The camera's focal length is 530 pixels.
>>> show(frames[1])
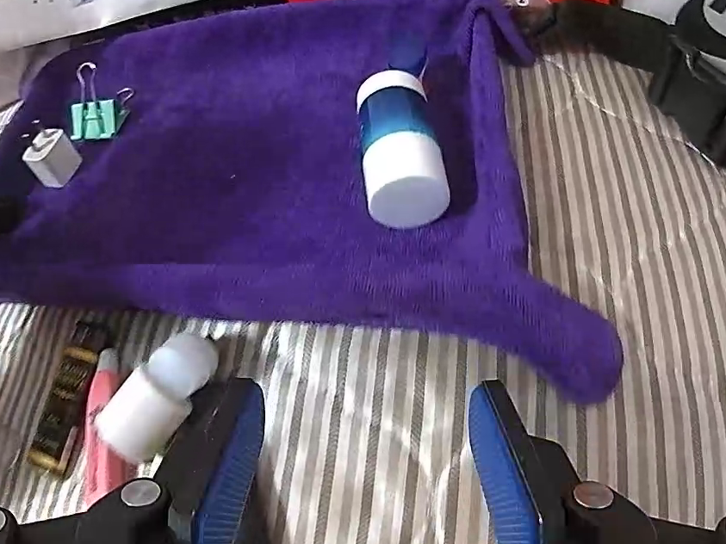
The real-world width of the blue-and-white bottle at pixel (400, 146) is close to 0.03 m.
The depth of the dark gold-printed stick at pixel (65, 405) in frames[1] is 0.21 m.
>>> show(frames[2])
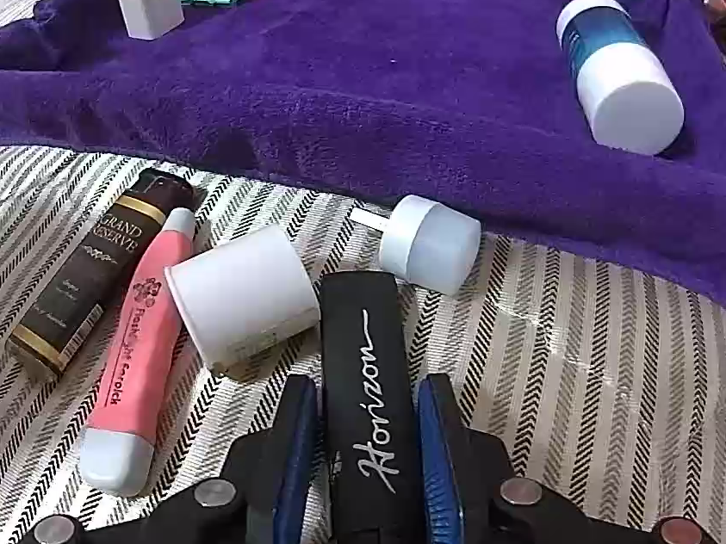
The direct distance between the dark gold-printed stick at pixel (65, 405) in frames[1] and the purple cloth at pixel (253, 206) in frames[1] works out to 0.14 m.
